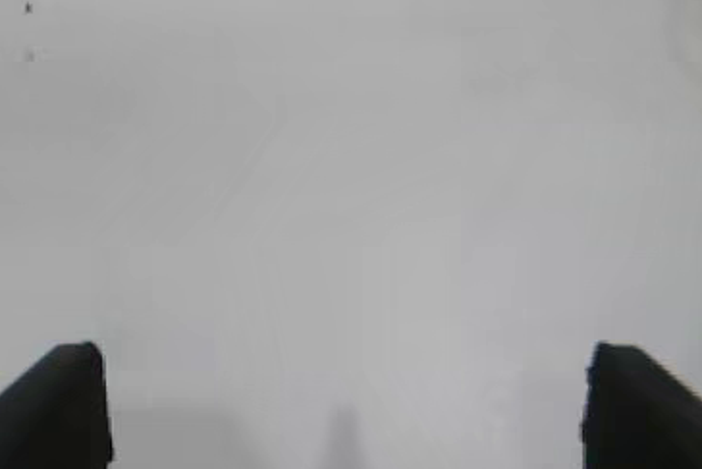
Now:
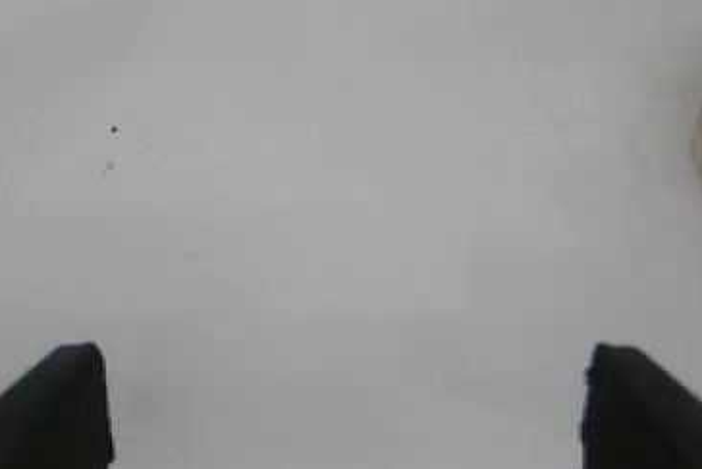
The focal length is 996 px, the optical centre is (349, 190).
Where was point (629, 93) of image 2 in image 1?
out of view
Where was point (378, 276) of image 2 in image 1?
[365, 176]
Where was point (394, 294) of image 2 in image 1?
[384, 197]
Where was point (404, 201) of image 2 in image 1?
[392, 75]
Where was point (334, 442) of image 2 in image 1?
[323, 380]
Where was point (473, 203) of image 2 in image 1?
[475, 71]
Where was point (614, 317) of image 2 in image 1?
[637, 206]
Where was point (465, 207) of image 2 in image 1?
[465, 77]
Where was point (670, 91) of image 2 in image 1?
out of view
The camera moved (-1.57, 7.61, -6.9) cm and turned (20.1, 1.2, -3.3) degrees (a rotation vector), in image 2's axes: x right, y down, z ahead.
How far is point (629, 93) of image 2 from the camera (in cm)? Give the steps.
Same point in image 1: out of view, so can't triangulate
Estimated depth ≈ 44.7 cm
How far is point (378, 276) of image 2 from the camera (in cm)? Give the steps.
Same point in image 1: (365, 176)
Lens distortion: small
With the camera's turn undone = (365, 176) rotated by (-20.1, -1.2, 3.3) degrees = (335, 539)
Shift in y = 539 - 276 = 263 px
Pixels from centre = 539 - 190 = 349 px
Depth = (focal length × move down - pixels from centre × move ahead) / shift = (996 × 7.61 - 349 × (-6.9)) / 263 = (7579.56 - (-2408.1)) / 263 = 9987.66 / 263 = 38.0 cm
